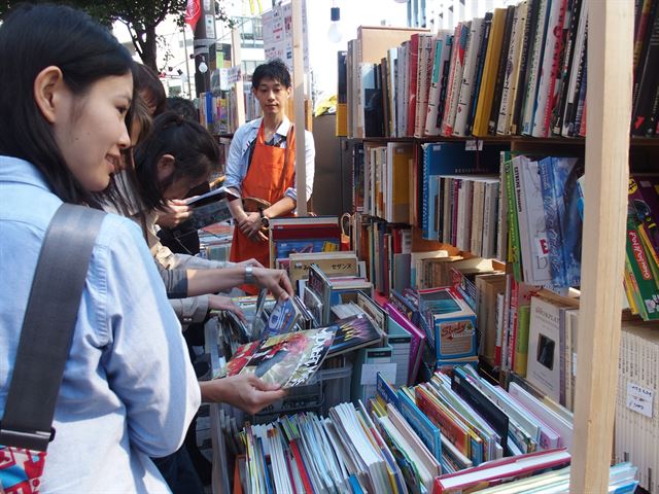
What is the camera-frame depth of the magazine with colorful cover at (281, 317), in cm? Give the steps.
Edges: (291, 297), (272, 336)
Real size across the line of sight ≈ 14.8 cm
Apparent size = √((291 - 272)² + (336 - 297)²) = 43 px
Focal length ≈ 550 px
Depth = focal length × real size / apparent size = 550 × 14.8 / 43 = 189.3 cm
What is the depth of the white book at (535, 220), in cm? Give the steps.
Edges: (529, 158), (539, 285)
Real size across the line of sight ≈ 38.5 cm
Apparent size = √((539 - 529)² + (285 - 158)²) = 127 px
Depth = focal length × real size / apparent size = 550 × 38.5 / 127 = 166.7 cm
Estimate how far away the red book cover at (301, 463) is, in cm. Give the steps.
Edges: (292, 440), (309, 493)
Real size across the line of sight ≈ 14.3 cm
Apparent size = √((309 - 292)² + (493 - 440)²) = 56 px
Depth = focal length × real size / apparent size = 550 × 14.3 / 56 = 140.4 cm
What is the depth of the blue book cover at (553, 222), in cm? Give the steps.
Edges: (545, 158), (559, 289)
Real size across the line of sight ≈ 38.8 cm
Apparent size = √((559 - 545)² + (289 - 158)²) = 132 px
Depth = focal length × real size / apparent size = 550 × 38.8 / 132 = 161.7 cm
